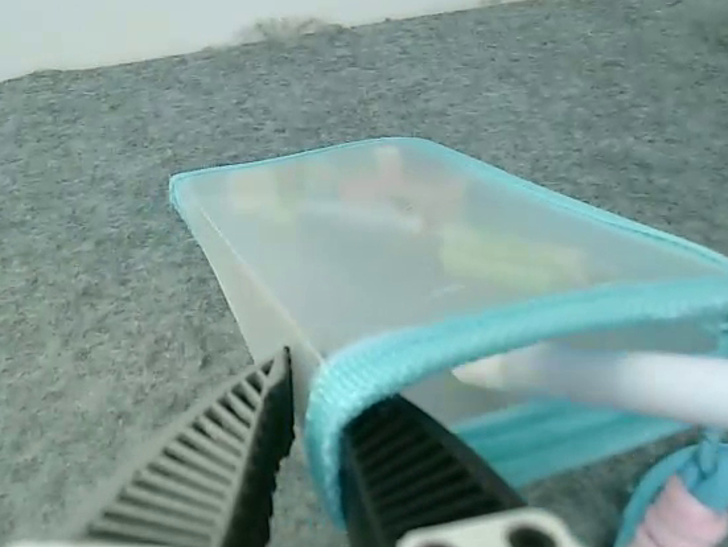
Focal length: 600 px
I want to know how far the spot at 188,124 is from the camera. Maybe 11.7 inches.
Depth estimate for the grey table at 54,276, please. About 9.5 inches from the camera.
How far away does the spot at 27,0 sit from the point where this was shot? Roughly 12.3 inches from the viewpoint.
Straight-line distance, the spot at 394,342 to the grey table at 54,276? Straight line: 7.2 inches.
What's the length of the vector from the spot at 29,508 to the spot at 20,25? About 10.2 inches, straight-line.
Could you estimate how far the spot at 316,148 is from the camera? Roughly 11.1 inches.
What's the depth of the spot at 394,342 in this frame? About 4.4 inches.
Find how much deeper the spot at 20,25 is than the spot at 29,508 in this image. It's 5.3 inches deeper.
